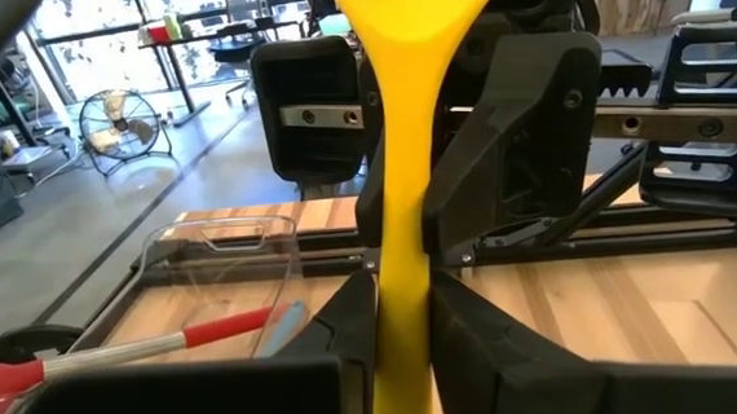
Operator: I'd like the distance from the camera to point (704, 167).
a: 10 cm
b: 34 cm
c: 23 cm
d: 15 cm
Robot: d
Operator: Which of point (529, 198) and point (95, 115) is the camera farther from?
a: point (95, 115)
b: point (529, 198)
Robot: a
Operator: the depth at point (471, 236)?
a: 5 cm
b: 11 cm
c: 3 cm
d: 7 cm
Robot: b
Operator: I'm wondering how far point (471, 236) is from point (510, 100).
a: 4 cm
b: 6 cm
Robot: a
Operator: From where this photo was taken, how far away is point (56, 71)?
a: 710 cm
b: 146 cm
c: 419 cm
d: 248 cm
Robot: c
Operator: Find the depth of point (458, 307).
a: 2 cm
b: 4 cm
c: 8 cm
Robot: c
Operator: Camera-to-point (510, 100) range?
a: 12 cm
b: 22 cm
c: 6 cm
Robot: a
